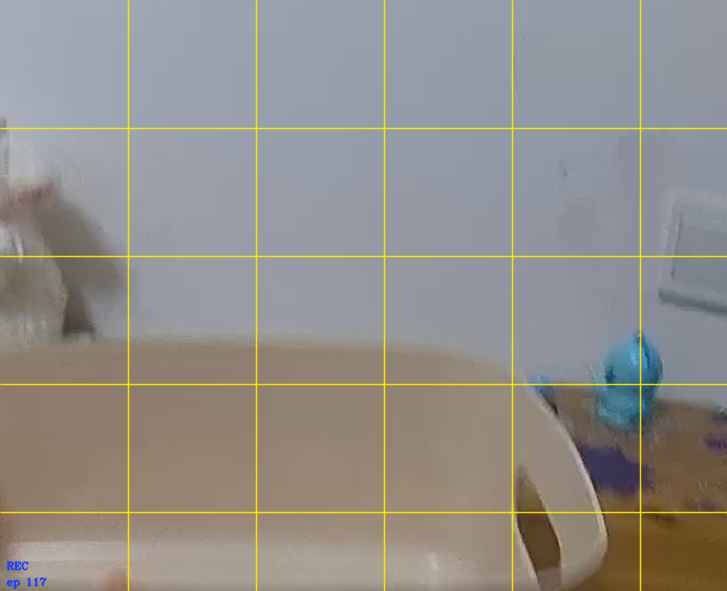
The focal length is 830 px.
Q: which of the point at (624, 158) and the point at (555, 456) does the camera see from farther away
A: The point at (624, 158).
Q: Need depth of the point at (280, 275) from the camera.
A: 72.8 centimetres.
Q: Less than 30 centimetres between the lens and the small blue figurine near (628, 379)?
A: No.
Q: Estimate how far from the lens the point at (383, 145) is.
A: 68.4 centimetres.
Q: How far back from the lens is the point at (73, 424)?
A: 40.8 centimetres.
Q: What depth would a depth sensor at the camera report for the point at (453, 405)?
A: 40.6 centimetres.
